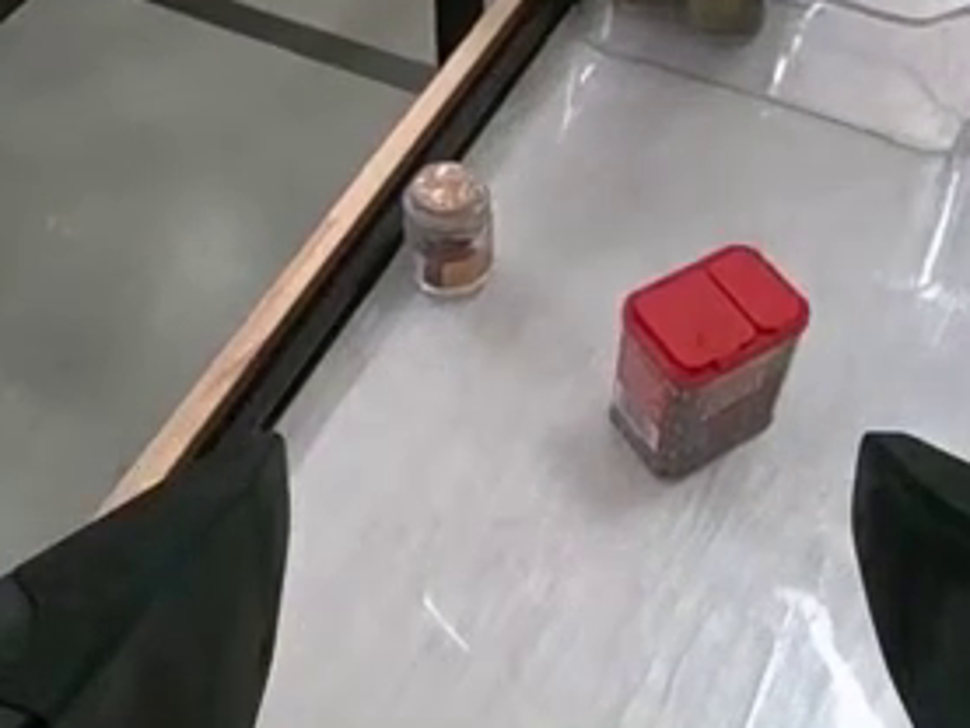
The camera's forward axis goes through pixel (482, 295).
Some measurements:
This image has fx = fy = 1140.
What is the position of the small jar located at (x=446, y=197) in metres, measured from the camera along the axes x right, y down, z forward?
(-0.015, -0.043, 0.512)

